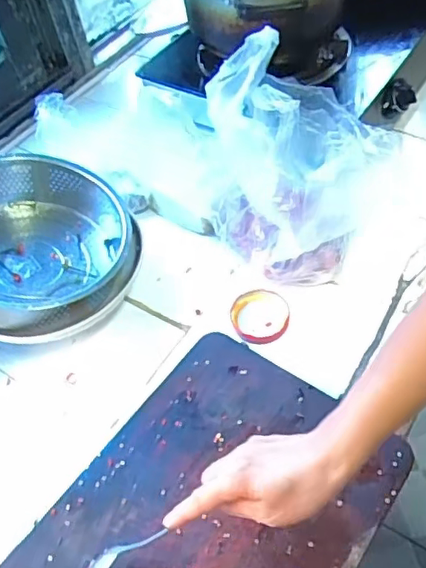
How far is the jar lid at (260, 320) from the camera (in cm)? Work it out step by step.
Edge pixels: (230, 317), (290, 317)
True size ≈ 7.0 cm
Size in the image = 290 - 230 = 60 px
Focal length ≈ 570 px
Depth = focal length · true size / size in the image = 570 · 7.0 / 60 = 66.5 cm
